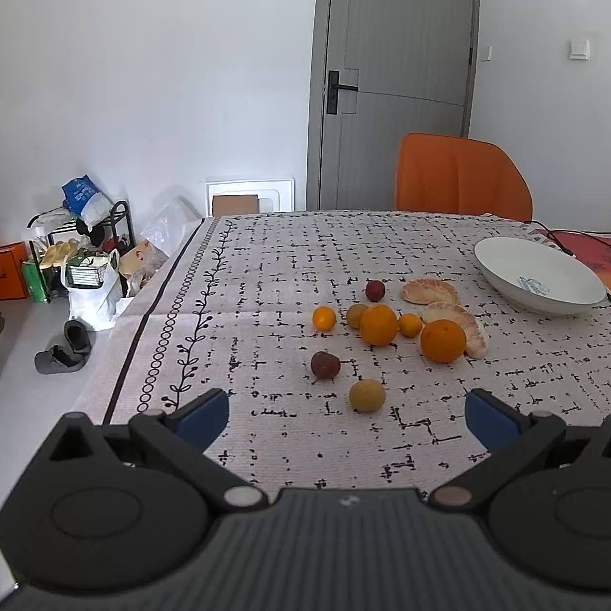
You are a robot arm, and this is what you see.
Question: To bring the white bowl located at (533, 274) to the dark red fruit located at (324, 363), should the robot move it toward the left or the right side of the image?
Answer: left

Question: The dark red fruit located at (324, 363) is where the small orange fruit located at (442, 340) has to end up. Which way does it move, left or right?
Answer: left

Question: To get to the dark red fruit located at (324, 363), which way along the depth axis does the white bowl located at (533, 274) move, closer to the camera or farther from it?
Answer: closer

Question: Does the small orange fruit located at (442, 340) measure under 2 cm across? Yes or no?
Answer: no

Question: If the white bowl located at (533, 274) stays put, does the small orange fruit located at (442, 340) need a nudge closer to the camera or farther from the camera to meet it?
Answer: farther

